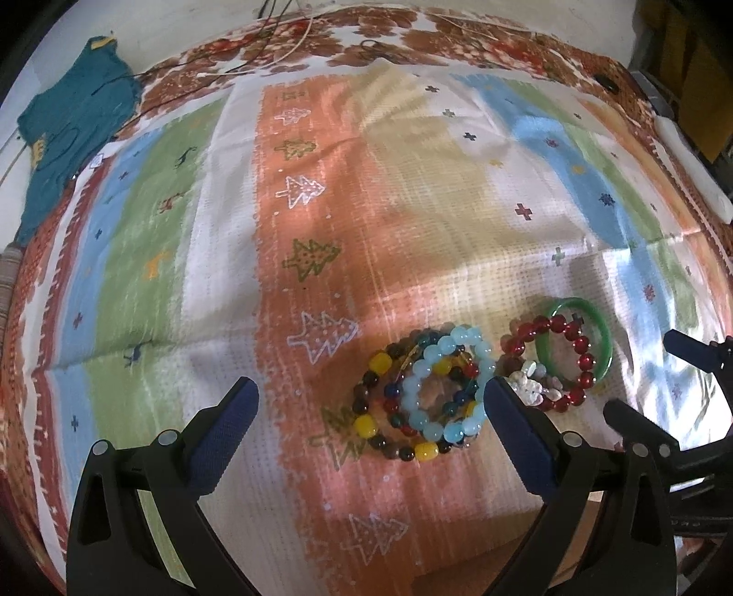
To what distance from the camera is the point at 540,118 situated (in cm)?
29.6

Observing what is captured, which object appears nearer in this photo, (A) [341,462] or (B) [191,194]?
(A) [341,462]

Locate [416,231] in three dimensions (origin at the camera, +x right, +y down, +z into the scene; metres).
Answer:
(0.034, -0.053, 0.204)

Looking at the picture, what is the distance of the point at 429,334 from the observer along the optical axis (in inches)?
6.86

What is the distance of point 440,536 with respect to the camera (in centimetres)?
12.6

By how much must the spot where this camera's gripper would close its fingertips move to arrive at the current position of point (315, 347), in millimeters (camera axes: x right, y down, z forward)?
(-33, -8, 35)

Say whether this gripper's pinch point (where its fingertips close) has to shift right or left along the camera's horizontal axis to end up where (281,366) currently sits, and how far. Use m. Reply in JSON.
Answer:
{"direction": "left", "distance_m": 0.054}

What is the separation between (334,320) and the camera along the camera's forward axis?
0.562 feet

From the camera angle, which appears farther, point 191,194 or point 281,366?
point 191,194

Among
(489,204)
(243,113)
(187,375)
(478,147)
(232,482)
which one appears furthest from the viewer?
(243,113)

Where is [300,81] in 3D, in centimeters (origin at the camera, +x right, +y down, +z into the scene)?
(-10.7, -33.2, 31.8)

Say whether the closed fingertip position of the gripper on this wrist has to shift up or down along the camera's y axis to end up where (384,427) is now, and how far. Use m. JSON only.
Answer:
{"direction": "down", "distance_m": 0.039}

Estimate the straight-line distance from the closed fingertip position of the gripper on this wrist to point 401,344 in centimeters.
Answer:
4.8

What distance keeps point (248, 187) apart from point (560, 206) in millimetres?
302

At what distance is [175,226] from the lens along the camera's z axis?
0.686ft

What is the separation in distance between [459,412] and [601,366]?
129 mm

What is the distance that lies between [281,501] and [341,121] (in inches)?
13.75

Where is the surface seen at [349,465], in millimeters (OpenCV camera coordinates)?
(-13, 95, 144)

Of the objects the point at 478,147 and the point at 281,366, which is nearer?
the point at 281,366

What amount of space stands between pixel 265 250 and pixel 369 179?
0.353ft

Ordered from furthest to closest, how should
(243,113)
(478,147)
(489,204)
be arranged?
(243,113)
(478,147)
(489,204)

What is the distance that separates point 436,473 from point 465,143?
0.988 feet

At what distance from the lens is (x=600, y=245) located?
0.197 meters

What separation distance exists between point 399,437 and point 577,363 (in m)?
0.145

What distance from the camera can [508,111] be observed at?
11.80 inches

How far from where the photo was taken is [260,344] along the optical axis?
6.36 inches

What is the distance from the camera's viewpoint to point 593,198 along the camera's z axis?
9.12 inches
